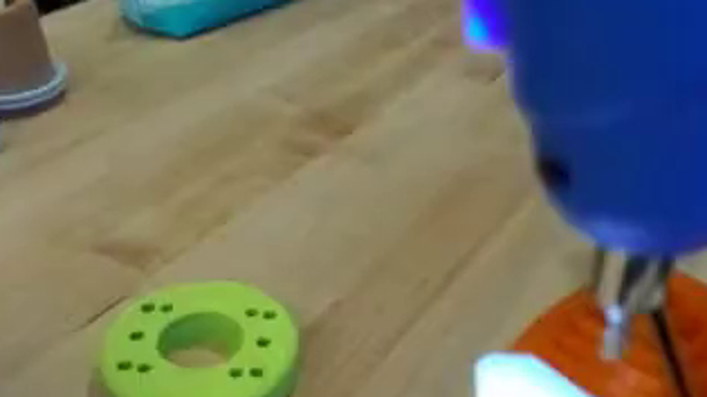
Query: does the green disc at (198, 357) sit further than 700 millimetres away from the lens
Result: nope
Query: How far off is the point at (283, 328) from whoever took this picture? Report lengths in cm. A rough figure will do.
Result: Maybe 39 centimetres.
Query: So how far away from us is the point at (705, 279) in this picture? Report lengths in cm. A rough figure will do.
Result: The depth is 45 centimetres.
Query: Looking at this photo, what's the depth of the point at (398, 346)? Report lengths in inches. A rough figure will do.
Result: Around 16 inches.
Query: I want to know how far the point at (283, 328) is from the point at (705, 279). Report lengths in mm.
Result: Roughly 245 millimetres in a straight line.
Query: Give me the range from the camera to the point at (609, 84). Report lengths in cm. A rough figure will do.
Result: 8 centimetres or so.
